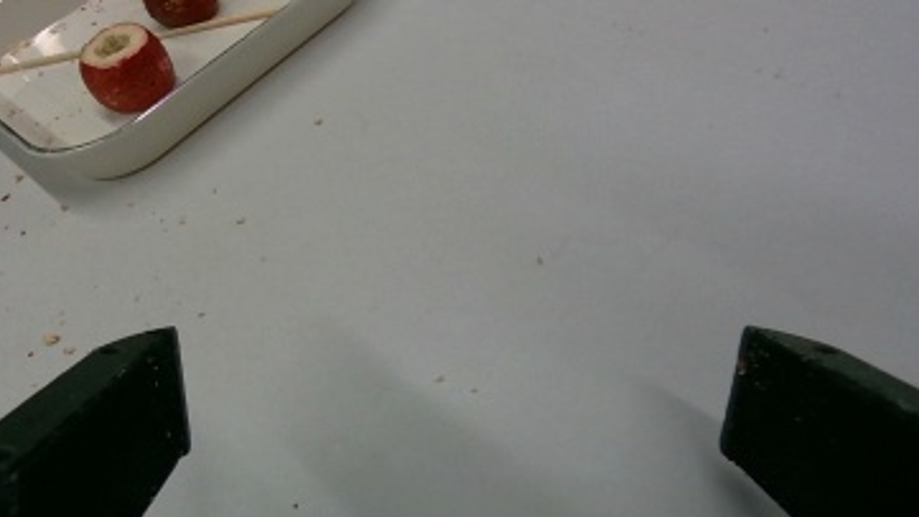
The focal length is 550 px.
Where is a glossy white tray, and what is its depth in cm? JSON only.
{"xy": [39, 108], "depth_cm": 21.9}
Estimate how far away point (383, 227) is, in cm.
14.9
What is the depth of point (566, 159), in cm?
15.0
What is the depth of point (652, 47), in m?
0.17
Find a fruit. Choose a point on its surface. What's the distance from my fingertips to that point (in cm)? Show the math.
Where the fingertips would meet: pixel (444, 347), depth: about 11.2 cm
Fruit: pixel (126, 67), depth: about 18.6 cm
Forward = object depth - fingertip depth = 18.6 - 11.2 = 7.4 cm
Right of the fingertips: about -10.2 cm
Down from the fingertips: about -8.9 cm
Distance = sqrt(forward^2 + right^2 + down^2) = sqrt(7.4^2 + (-10.2)^2 + (-8.9)^2) = 15.4 cm
